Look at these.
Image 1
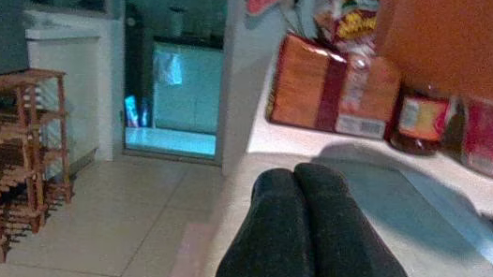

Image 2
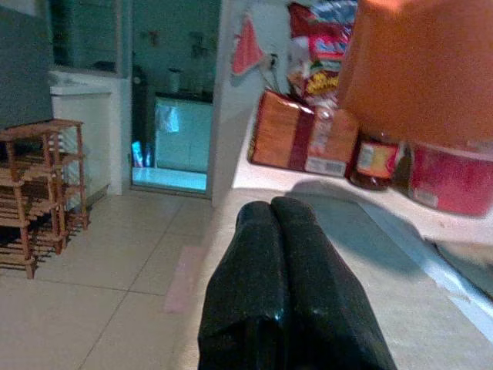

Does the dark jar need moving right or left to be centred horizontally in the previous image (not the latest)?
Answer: left
